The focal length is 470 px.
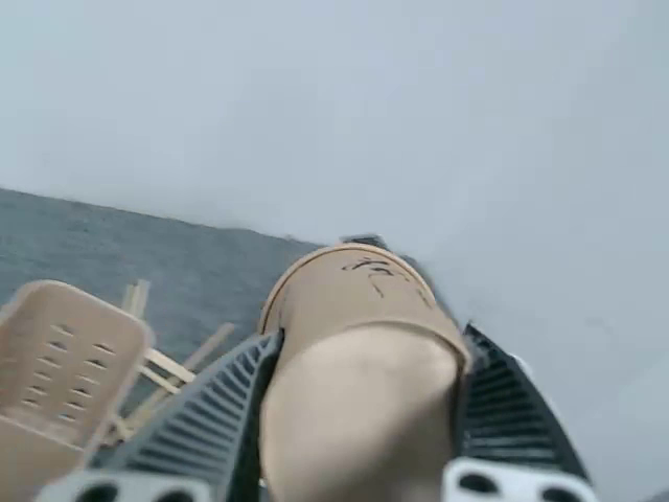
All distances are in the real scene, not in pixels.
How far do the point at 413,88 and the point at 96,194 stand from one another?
1.386ft

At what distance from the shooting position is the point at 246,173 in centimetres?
66.6

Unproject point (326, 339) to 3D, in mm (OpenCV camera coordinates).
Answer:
(1, 20, 100)

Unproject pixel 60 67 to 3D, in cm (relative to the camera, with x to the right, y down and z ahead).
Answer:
(-27.5, -18.5, 49.7)

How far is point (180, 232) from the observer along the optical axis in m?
0.525

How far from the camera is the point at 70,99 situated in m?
0.525

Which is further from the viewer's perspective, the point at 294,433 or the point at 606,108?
the point at 606,108

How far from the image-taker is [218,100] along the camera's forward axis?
1.904 ft

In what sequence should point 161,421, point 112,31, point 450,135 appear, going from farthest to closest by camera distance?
point 450,135, point 112,31, point 161,421

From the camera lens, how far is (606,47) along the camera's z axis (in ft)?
2.041

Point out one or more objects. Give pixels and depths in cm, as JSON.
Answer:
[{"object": "basket", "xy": [52, 357], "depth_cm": 34.1}]

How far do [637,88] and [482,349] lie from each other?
0.661m

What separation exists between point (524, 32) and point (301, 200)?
0.367 m

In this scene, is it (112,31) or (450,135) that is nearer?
(112,31)

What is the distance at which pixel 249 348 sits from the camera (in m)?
0.110

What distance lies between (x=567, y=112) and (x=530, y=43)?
0.125 m

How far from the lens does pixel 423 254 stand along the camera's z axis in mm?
843

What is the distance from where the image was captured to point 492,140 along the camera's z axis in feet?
2.339
